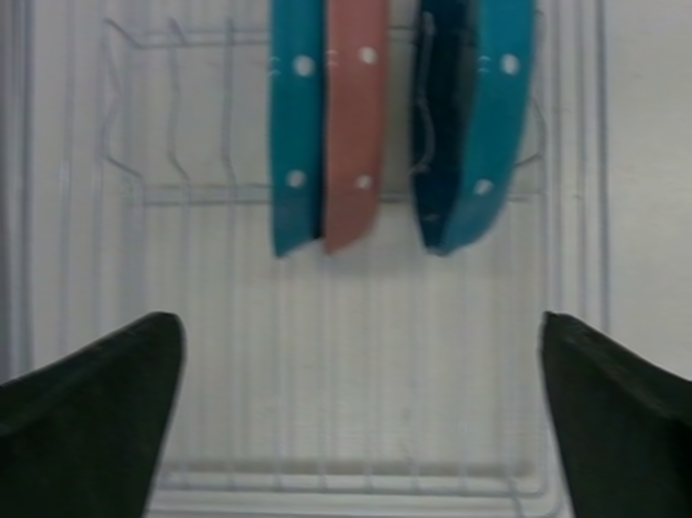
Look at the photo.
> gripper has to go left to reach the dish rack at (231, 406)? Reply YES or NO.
YES
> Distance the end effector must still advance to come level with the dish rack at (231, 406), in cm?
12.0cm
